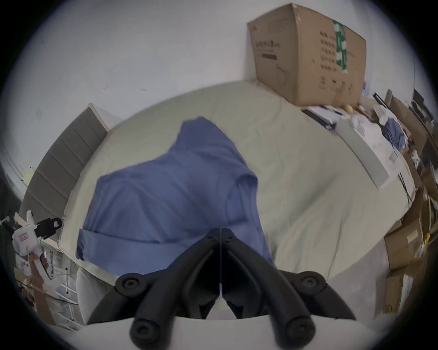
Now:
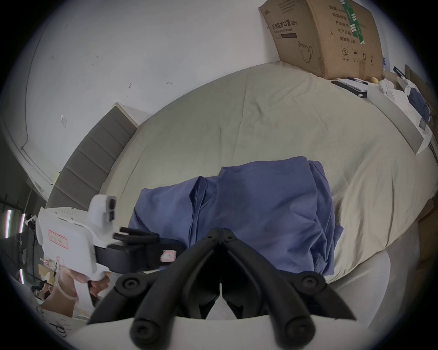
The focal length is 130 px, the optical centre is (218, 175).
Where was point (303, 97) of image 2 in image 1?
[268, 128]
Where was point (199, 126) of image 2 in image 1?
[164, 149]
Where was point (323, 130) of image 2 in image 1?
[278, 168]
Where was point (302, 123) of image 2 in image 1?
[258, 159]
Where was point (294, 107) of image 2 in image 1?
[255, 140]
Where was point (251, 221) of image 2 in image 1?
hidden
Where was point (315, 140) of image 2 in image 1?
[267, 179]
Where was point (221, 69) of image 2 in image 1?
[196, 82]
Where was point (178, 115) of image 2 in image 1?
[147, 129]
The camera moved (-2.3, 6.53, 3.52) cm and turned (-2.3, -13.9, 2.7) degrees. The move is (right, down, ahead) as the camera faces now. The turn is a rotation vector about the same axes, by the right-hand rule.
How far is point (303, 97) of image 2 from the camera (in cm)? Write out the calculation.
In image 1: (268, 128)
Lens distortion: too large to triangulate
Depth by eye ~ 30.3 cm
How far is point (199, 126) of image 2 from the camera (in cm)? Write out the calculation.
In image 1: (164, 149)
Lens distortion: too large to triangulate
Depth by eye ~ 43.7 cm
